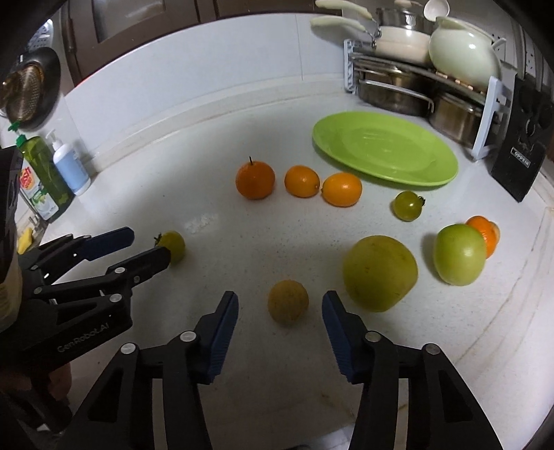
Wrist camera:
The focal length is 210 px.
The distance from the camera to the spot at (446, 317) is 11.7 cm.
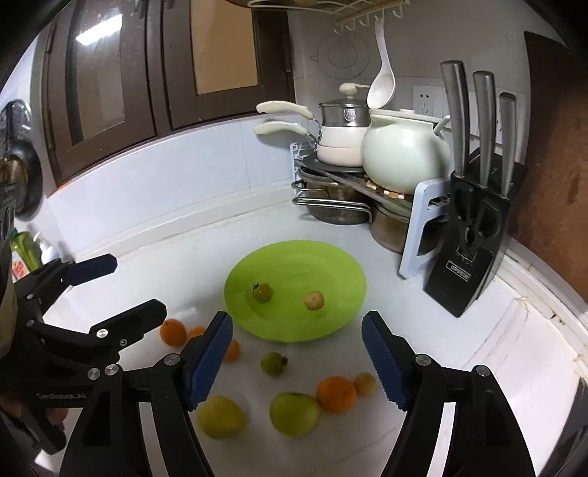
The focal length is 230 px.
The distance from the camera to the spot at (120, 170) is 39.4 cm.
